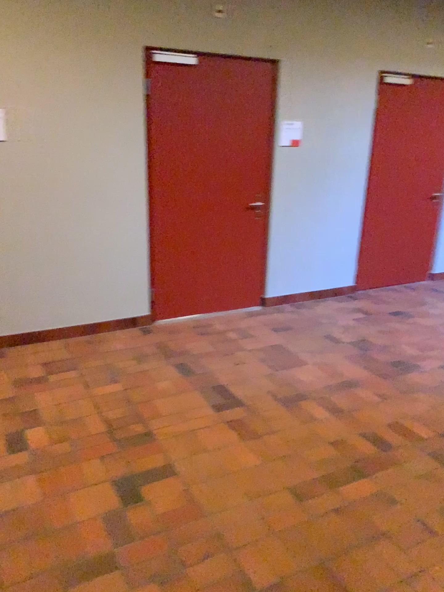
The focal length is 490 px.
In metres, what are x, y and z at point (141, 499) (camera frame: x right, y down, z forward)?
(-0.36, 0.94, 2.19)

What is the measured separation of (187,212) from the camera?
13.8ft

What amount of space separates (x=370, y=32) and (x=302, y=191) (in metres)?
1.47

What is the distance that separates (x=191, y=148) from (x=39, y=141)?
1.20 metres

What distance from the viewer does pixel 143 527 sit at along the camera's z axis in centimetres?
204

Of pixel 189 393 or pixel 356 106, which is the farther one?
pixel 356 106

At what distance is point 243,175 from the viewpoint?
434 centimetres

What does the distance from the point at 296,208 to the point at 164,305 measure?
1546 millimetres

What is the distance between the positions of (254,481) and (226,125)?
2.91 meters

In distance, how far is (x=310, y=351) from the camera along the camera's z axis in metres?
3.76

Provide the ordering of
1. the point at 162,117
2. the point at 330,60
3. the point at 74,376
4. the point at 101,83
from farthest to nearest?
the point at 330,60 → the point at 162,117 → the point at 101,83 → the point at 74,376

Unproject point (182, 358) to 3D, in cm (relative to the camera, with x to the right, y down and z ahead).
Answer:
(-28, 50, 360)

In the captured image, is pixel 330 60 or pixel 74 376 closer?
pixel 74 376

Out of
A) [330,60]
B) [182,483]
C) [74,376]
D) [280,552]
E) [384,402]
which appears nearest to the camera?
[280,552]

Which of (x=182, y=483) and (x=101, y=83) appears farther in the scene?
(x=101, y=83)

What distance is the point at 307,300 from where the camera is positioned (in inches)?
191

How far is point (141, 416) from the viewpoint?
2.84m

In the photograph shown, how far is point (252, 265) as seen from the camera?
4.63m

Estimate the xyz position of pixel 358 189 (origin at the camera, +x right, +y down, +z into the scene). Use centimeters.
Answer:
(133, -97, 477)

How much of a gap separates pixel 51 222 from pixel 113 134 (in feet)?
2.65

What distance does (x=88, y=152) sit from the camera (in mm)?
3643

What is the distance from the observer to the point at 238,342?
154 inches

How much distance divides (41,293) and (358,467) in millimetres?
2595
